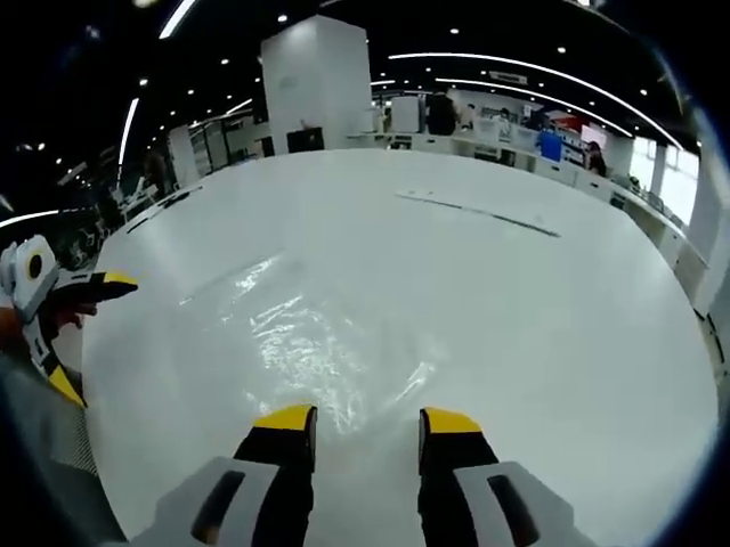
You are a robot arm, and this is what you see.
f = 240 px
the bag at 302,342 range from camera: 183 millimeters
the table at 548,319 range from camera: 177 millimeters
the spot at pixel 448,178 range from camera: 535 millimeters
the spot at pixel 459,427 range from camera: 78 millimeters
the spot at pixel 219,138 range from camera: 3845 millimeters
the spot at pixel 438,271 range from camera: 241 millimeters
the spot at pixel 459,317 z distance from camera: 192 millimeters
